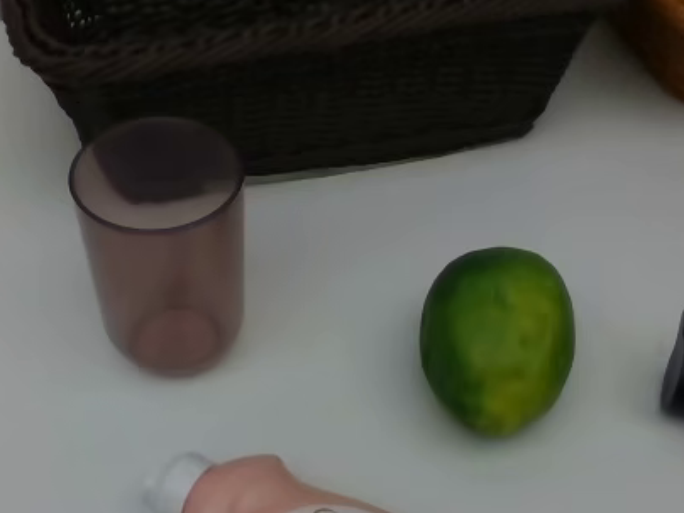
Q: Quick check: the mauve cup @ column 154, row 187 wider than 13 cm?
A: no
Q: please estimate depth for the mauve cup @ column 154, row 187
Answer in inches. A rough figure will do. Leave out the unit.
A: 17
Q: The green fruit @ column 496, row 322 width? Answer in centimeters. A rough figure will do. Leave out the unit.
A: 6
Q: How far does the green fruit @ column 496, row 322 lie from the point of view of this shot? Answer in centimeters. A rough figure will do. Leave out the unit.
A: 41
